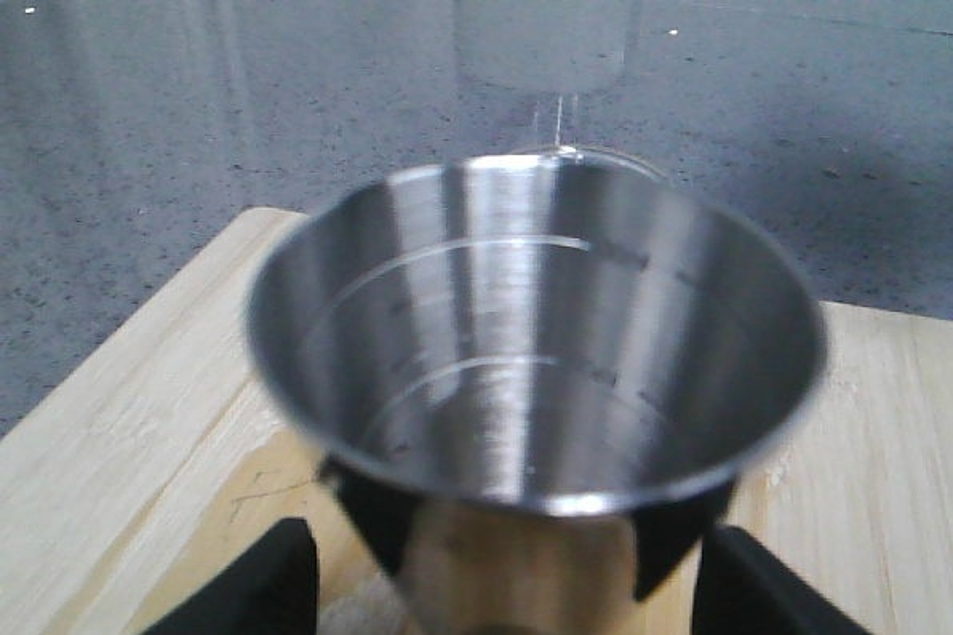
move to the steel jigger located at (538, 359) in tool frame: 3mm right, 36mm up, 6mm back.
